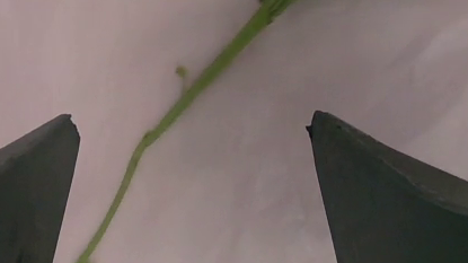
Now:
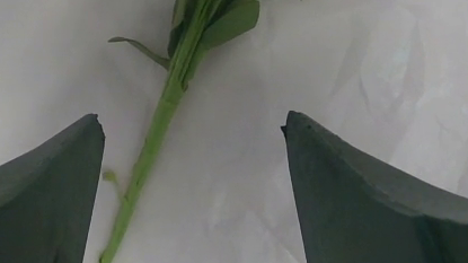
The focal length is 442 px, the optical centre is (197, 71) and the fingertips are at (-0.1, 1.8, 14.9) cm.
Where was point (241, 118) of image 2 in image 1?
[301, 65]
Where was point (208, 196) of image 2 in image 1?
[250, 118]
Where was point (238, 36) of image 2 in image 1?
out of view
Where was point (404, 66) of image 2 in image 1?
[454, 70]
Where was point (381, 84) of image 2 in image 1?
[429, 78]
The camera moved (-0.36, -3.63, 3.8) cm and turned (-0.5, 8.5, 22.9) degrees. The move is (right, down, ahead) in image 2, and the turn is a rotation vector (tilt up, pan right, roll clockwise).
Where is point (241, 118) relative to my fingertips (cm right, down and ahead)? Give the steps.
In image 1: (301, 65)
Lens distortion: small
Corrected for the turn = (301, 65) rotated by (0.5, -8.5, -22.9) degrees = (224, 35)
Disparity in y = 35 − 118 = -83 px
Pixels from centre = 35 − 71 = -36 px
Depth = (focal length × move down − pixels from centre × move ahead) / disparity = (442 × (-3.63) − (-36) × 3.8) / (-83) = (-1604.46 − (-136.8)) / (-83) = -1467.66 / (-83) = 17.7 cm
Right of the camera = (x − centre x) × depth / focal length = (241 − 197) × 17.7 / 442 = 1.8 cm
Down from the camera = (y − centre y) × depth / focal length = (118 − 71) × 17.7 / 442 = 1.9 cm
Offset = (right, down, depth) − fingertips = (1.8, 1.9, 17.7) − (-0.1, 1.8, 14.9) = (1.9, 0.1, 2.8) cm
Between the fingers? no
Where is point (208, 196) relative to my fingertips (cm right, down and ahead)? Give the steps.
In image 1: (250, 118)
Lens distortion: small
Corrected for the turn = (250, 118) rotated by (0.5, -8.5, -22.9) degrees = (199, 103)
Disparity in y = 103 − 196 = -93 px
Pixels from centre = 103 − 71 = 32 px
Depth = (focal length × move down − pixels from centre × move ahead) / disparity = (442 × (-3.63) − 32 × 3.8) / (-93) = (-1604.46 − 121.6) / (-93) = -1726.06 / (-93) = 18.6 cm
Right of the camera = (x − centre x) × depth / focal length = (208 − 197) × 18.6 / 442 = 0.5 cm
Down from the camera = (y − centre y) × depth / focal length = (196 − 71) × 18.6 / 442 = 5.3 cm
Offset = (right, down, depth) − fingertips = (0.5, 5.3, 18.6) − (-0.1, 1.8, 14.9) = (0.6, 3.5, 3.7) cm
Between the fingers? no
